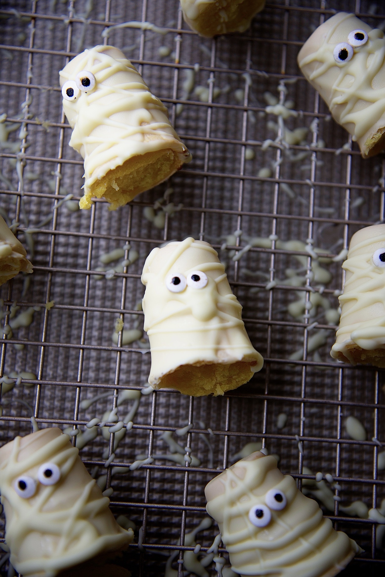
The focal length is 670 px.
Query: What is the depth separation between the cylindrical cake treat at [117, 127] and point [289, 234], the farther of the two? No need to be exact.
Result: Something like 4 cm.
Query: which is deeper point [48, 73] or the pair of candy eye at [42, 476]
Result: I'd go with point [48, 73].
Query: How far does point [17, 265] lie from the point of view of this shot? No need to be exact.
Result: About 24 cm.
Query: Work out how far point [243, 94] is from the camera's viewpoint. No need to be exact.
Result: About 27 cm.
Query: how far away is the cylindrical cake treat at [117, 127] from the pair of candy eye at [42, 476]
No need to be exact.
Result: It comes to 12 cm.
